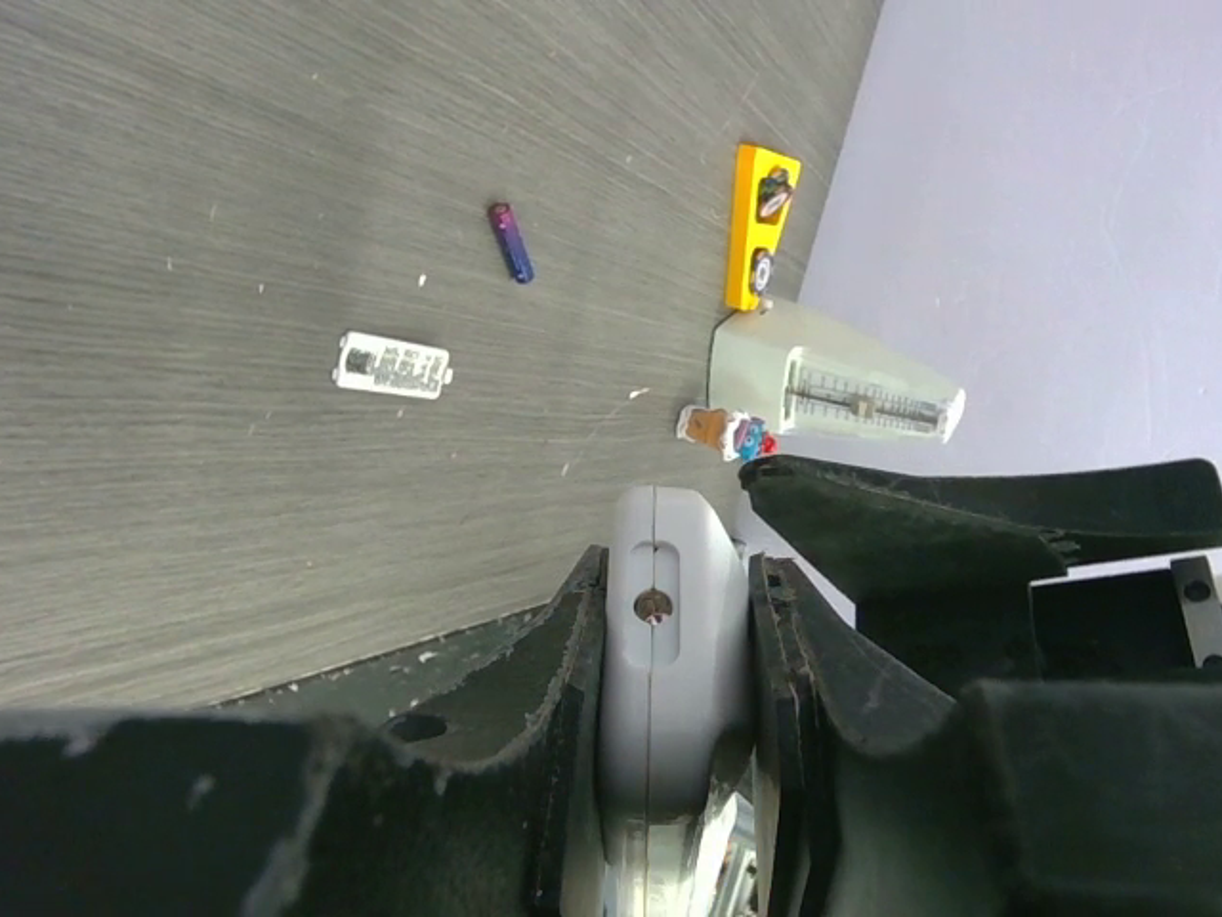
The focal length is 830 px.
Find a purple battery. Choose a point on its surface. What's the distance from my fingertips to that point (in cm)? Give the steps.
Where the fingertips would meet: pixel (694, 562), depth ≈ 14.9 cm
Purple battery: pixel (501, 214), depth ≈ 39.7 cm
Ahead = object depth − fingertip depth = 39.7 − 14.9 = 24.8 cm
Right of the fingertips ≈ -9.9 cm
Down from the fingertips ≈ -13.7 cm
Total distance = √(ahead² + right² + down²) = √(24.8² + (-9.9)² + (-13.7)²) = 30.0 cm
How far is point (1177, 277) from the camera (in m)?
0.75
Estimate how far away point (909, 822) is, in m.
0.05
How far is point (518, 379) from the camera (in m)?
0.46
